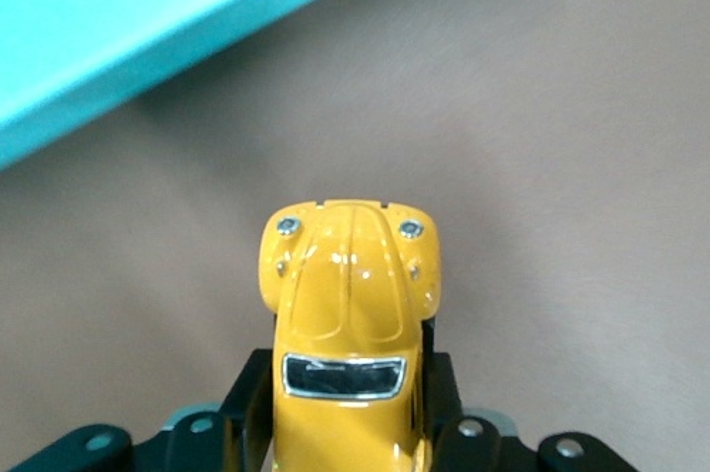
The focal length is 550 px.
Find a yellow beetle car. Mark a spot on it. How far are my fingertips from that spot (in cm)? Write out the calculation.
Where the fingertips would meet: at (349, 402), depth ≈ 16.4 cm
Yellow beetle car: at (349, 266), depth ≈ 13.0 cm
Ahead = object depth - fingertip depth = 13.0 - 16.4 = -3.4 cm
Right of the fingertips ≈ 0.2 cm
Down from the fingertips ≈ -4.5 cm
Straight-line distance = √(ahead² + right² + down²) = √((-3.4)² + 0.2² + (-4.5)²) = 5.6 cm
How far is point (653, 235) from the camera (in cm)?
28.4
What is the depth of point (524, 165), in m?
0.278
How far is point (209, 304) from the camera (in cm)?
28.9
